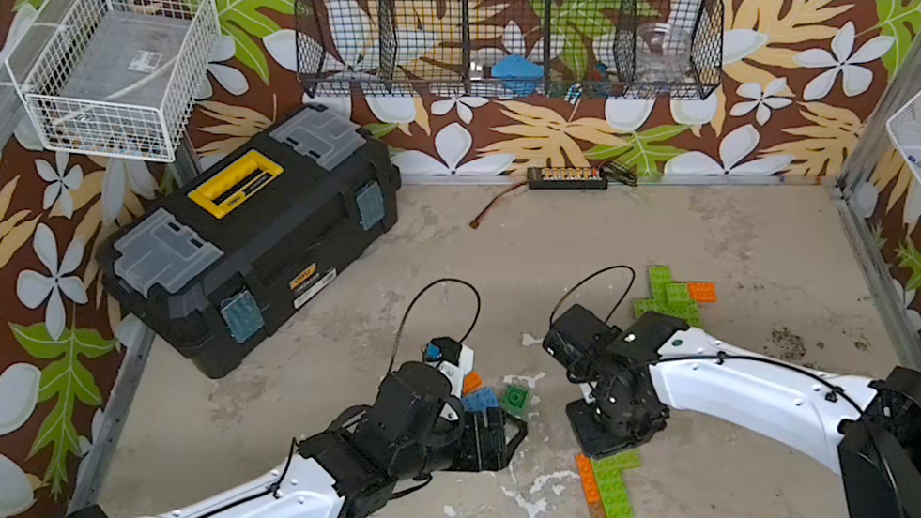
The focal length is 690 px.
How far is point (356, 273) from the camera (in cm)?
110.8
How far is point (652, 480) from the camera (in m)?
0.894
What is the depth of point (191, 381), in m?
0.979
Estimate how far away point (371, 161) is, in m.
1.027
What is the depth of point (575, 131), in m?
1.191
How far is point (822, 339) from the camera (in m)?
1.032
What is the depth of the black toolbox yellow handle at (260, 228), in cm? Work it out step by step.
Opposite edges: (207, 169), (314, 287)
Actual span ≈ 22.5 cm
Apparent span = √((314 - 207)² + (287 - 169)²) = 159 px
Distance from the camera = focal length · actual span / apparent span = 690 · 22.5 / 159 = 97.6 cm
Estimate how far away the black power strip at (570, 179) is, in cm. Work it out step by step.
Opposite edges: (528, 179), (611, 179)
Actual span ≈ 14.8 cm
Apparent span = 611 - 528 = 83 px
Distance from the camera = focal length · actual span / apparent span = 690 · 14.8 / 83 = 123.0 cm
